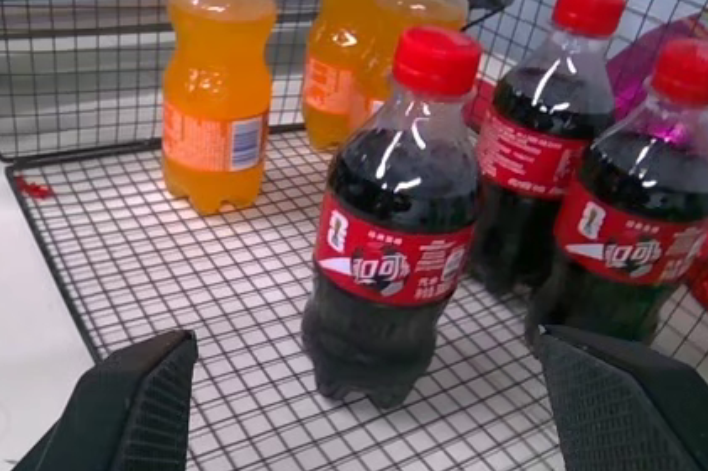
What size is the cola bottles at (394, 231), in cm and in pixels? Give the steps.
Real span ≈ 15.1 cm
Endpoints: (364, 396), (433, 27)
Apparent span = √((433 - 364)² + (396 - 27)²) = 375 px
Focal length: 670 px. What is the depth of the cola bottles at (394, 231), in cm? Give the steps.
Distance from the camera = focal length · real span / apparent span = 670 · 15.1 / 375 = 27.0 cm
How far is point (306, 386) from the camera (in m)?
0.308
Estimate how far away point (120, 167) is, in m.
0.435
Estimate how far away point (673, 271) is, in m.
0.294
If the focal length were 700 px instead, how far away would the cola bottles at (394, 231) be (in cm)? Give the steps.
Distance from the camera = focal length · real span / apparent span = 700 · 15.1 / 375 = 28.2 cm
